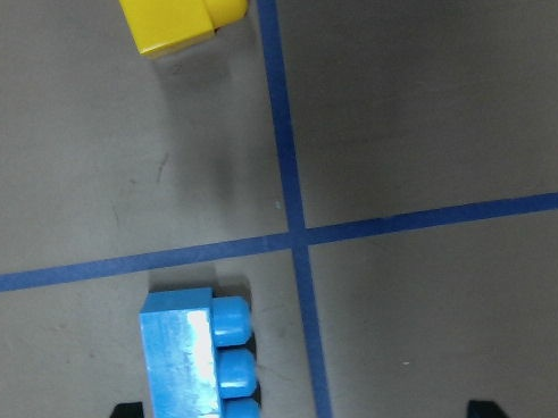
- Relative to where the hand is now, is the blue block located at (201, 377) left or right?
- Left.
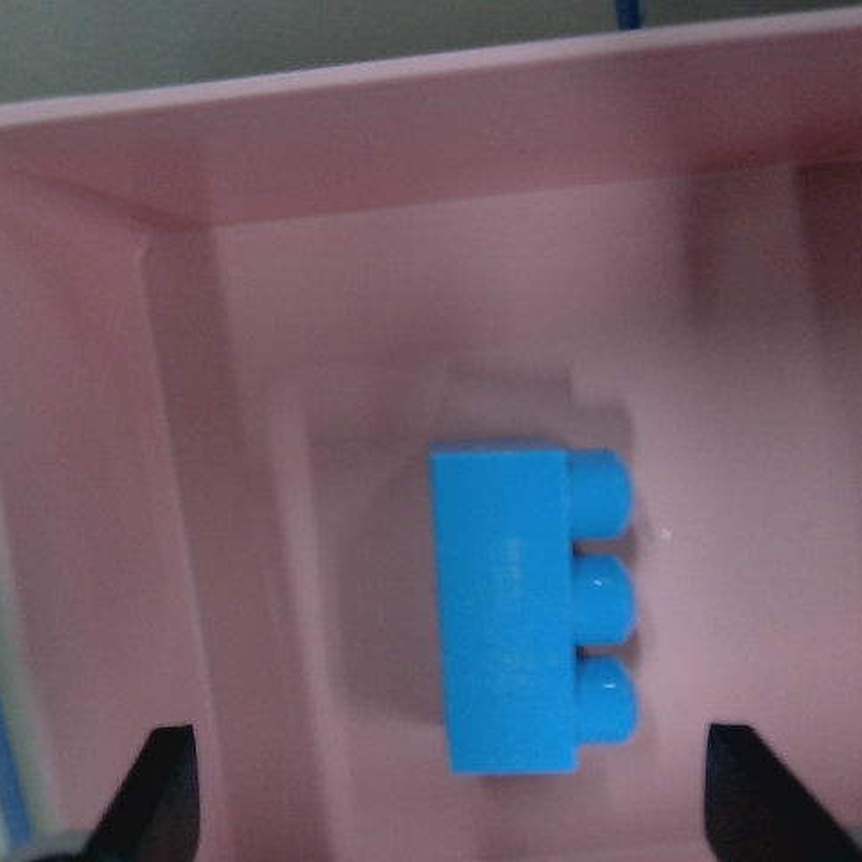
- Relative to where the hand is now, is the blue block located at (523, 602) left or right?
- Right.
